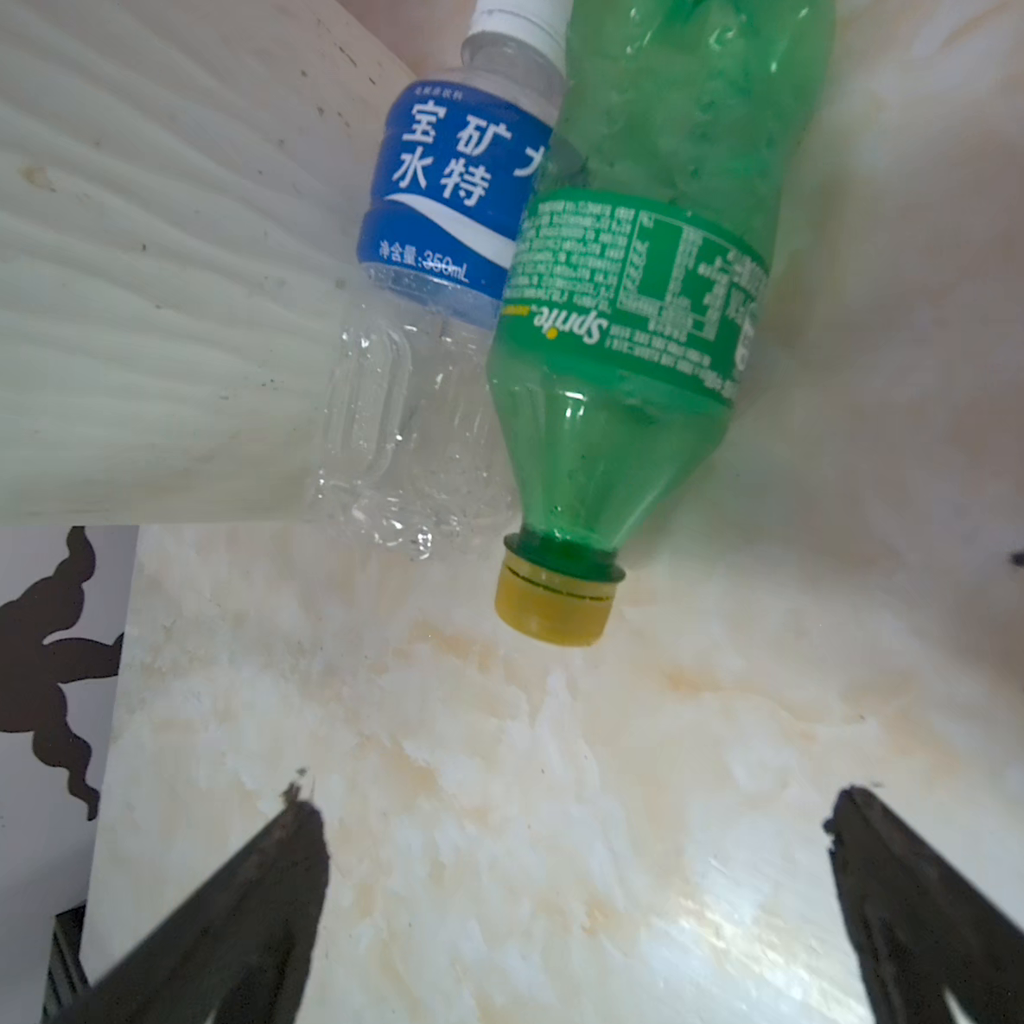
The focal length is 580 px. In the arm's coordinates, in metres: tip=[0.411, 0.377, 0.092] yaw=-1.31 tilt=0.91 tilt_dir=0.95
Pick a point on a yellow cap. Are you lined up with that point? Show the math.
Yellow cap: at (557, 599)
Where the gripper would land if lowered vertically: (747, 743)
Error right in the picture ≈ -0.028 m
Error up in the picture ≈ 0.034 m
Picture right, in the arm's axes = (cos(yaw), sin(yaw)) = (cos(-1.31), sin(-1.31)) = (0.258, -0.966)
Picture up, in the arm's axes = (-sin(yaw), cos(yaw)) = (0.966, 0.258)
Move = error right · picture right + error up · picture up = -0.028 · (0.258, -0.966) + 0.034 · (0.966, 0.258) = (0.026, 0.036) m
Target = tip + move = (0.411, 0.377) + (0.026, 0.036) = (0.437, 0.413) m
Distance to move = √(0.026² + 0.036²) = 0.044 m
Lined up (within 0.02 m)? 0.044 ≥ 0.02, so no
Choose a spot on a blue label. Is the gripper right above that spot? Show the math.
Blue label: at (448, 187)
Where the gripper would land if lowered vertically: (747, 743)
Error right in the picture ≈ -0.045 m
Error up in the picture ≈ 0.132 m
Picture right, in the arm's axes = (cos(yaw), sin(yaw)) = (cos(-1.31), sin(-1.31)) = (0.258, -0.966)
Picture up, in the arm's axes = (-sin(yaw), cos(yaw)) = (0.966, 0.258)
Move = error right · picture right + error up · picture up = -0.045 · (0.258, -0.966) + 0.132 · (0.966, 0.258) = (0.116, 0.078) m
Target = tip + move = (0.411, 0.377) + (0.116, 0.078) = (0.527, 0.455) m
Distance to move = √(0.116² + 0.078²) = 0.140 m
Lined up (within 0.02 m)? 0.140 ≥ 0.02, so no
